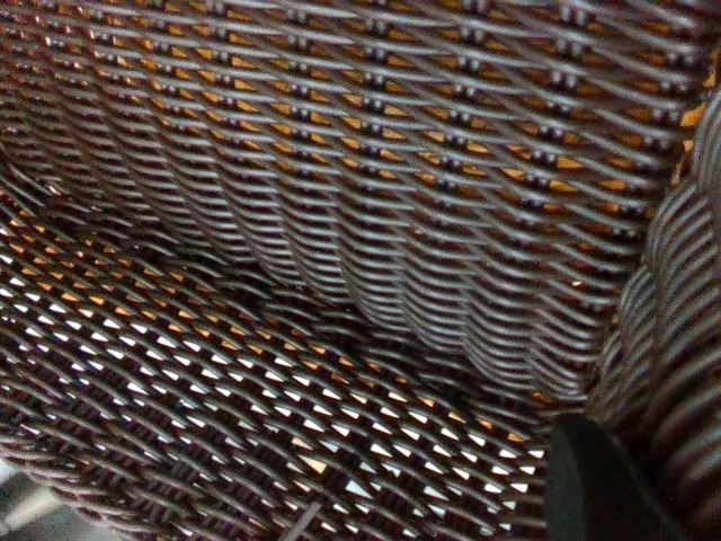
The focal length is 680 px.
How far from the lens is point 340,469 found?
0.230m

